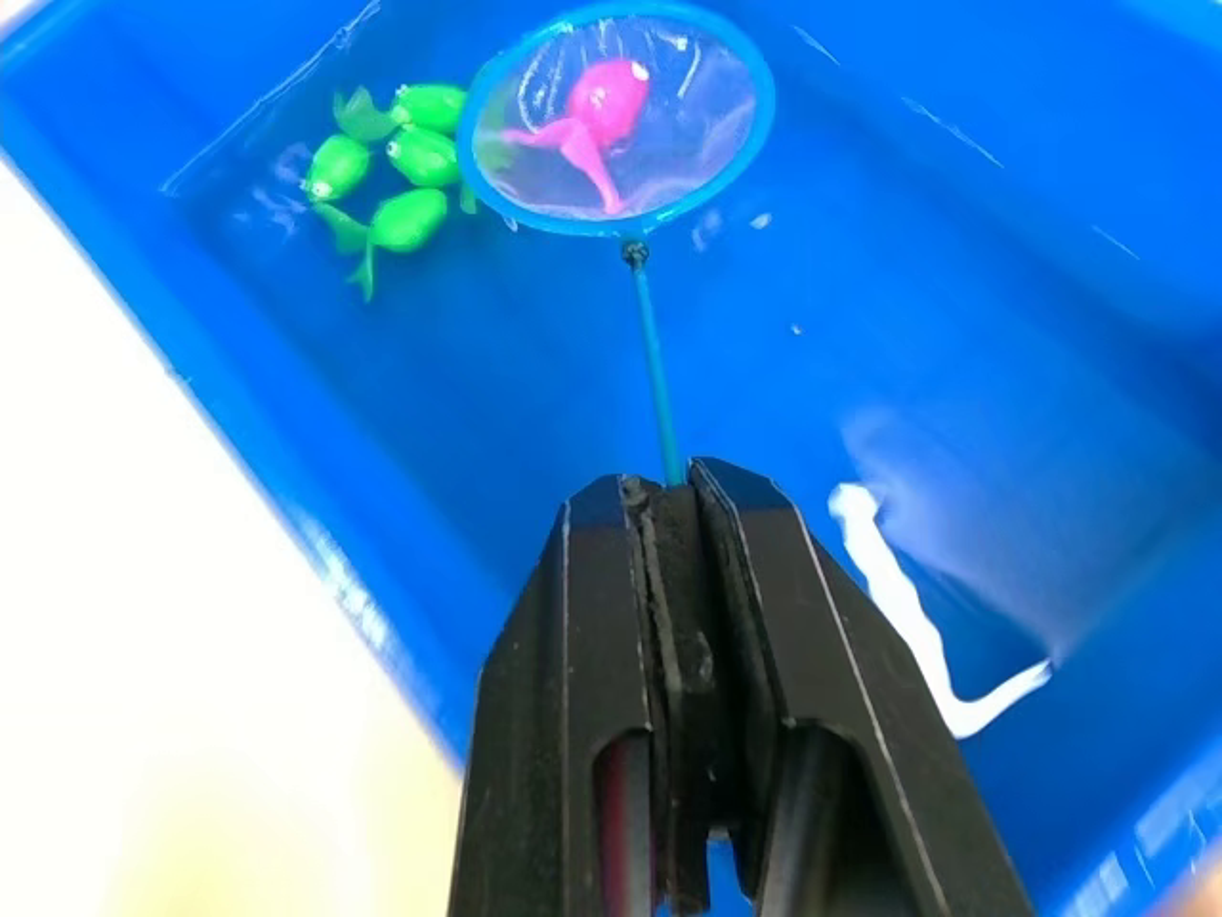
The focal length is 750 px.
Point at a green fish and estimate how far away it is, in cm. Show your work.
Position in the image: (422, 153)
Edge pixels: (422, 128), (422, 186)
Size in the image = 186 - 128 = 58 px
True size ~ 1.7 cm
Depth = focal length * true size / size in the image = 750 * 1.7 / 58 = 22.0 cm
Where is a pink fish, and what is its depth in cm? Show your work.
Position in the image: (608, 96)
Edge pixels: (569, 161), (639, 64)
Size in the image = sqrt((639 - 569)**2 + (161 - 64)**2) = 120 px
True size ~ 2.8 cm
Depth = focal length * true size / size in the image = 750 * 2.8 / 120 = 17.5 cm
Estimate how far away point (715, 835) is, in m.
0.07
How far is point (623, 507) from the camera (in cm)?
7.8
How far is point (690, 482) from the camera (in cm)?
9.2
